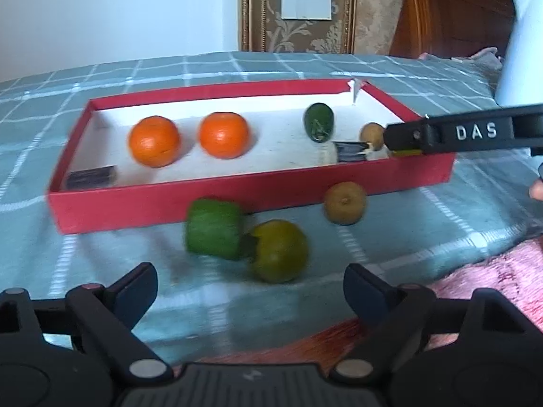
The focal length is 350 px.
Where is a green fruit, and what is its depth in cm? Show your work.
Pixel: (213, 229)
Edges: (185, 223), (242, 232)
Span in pixels = sqrt((242 - 185)^2 + (232 - 223)^2) = 58 px
Real span: about 3.1 cm
Distance = focal length * real span / span in pixels = 350 * 3.1 / 58 = 18.7 cm
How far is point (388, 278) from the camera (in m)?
0.18
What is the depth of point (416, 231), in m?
0.22
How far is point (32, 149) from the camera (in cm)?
31.3
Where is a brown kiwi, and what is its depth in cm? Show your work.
Pixel: (344, 202)
Edges: (323, 203), (367, 203)
Span in pixels = 367 - 323 = 44 px
Real span: about 2.9 cm
Distance = focal length * real span / span in pixels = 350 * 2.9 / 44 = 23.1 cm
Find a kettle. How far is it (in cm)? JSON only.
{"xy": [539, 49], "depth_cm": 38.3}
